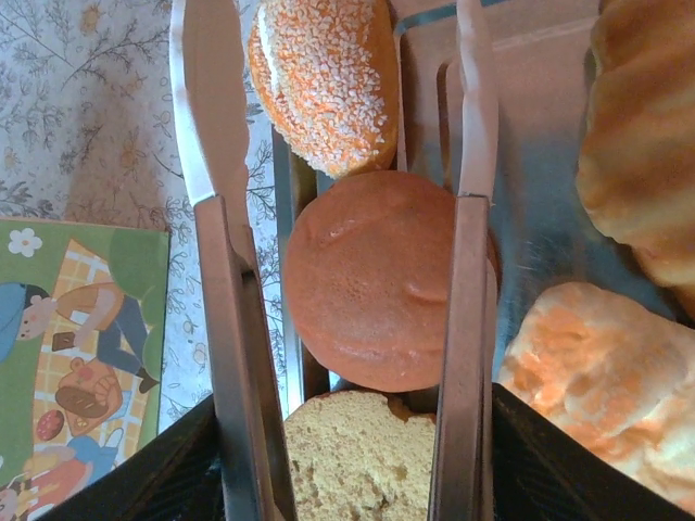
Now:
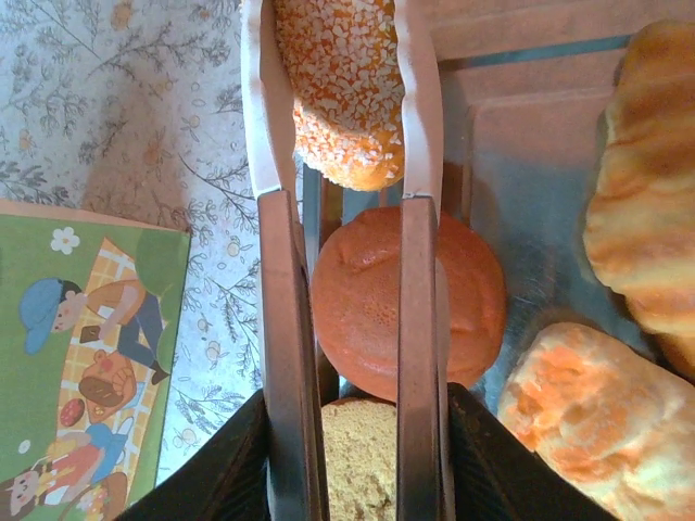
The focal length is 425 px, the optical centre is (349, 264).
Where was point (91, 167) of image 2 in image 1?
[72, 177]
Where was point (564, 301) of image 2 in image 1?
[564, 262]
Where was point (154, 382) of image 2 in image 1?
[143, 391]
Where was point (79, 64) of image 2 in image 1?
[54, 75]
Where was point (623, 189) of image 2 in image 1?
[614, 120]
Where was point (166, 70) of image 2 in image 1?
[135, 68]
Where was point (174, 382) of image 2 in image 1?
[164, 390]
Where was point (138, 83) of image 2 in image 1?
[110, 85]
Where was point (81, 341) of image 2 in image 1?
[54, 349]
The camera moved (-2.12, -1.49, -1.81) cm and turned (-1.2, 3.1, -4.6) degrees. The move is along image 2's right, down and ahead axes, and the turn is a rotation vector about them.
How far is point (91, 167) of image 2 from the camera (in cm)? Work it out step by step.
Match in image 1: (72, 177)
Lens distortion: small
Corrected for the turn = (72, 177) rotated by (1.2, -3.1, 4.6) degrees = (45, 140)
Disparity in x = 45 - 91 = -46 px
Pixels from centre = 45 - 349 = -304 px
Depth = (focal length * move right - pixels from centre * move ahead) / disparity = (425 * (-2.12) - (-304) * (-1.81)) / (-46) = (-901 - 550.24) / (-46) = -1451.24 / (-46) = 31.5 cm
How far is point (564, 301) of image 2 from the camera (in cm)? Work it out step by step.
Match in image 1: (564, 262)
Lens distortion: small
Corrected for the turn = (564, 262) rotated by (1.2, -3.1, 4.6) degrees = (536, 269)
Disparity in y = 269 - 301 = -32 px
Pixels from centre = 269 - 264 = 5 px
Depth = (focal length * move down - pixels from centre * move ahead) / disparity = (425 * (-1.49) - 5 * (-1.81)) / (-32) = (-633.25 - (-9.05)) / (-32) = -624.2 / (-32) = 19.5 cm
